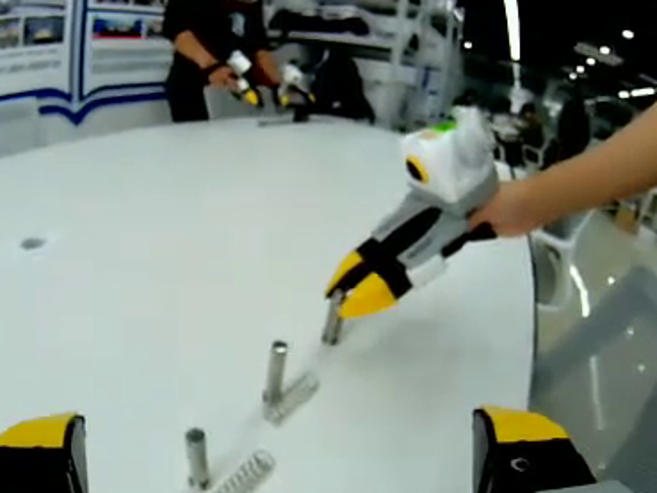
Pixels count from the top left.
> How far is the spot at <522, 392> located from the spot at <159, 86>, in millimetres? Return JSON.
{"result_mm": 2681}
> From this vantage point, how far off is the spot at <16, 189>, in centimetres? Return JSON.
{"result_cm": 54.1}
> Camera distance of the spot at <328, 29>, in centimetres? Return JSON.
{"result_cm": 222.1}
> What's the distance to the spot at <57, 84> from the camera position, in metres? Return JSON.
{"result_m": 1.605}
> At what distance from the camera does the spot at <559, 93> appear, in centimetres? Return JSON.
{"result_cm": 394.5}
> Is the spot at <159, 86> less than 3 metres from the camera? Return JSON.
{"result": true}
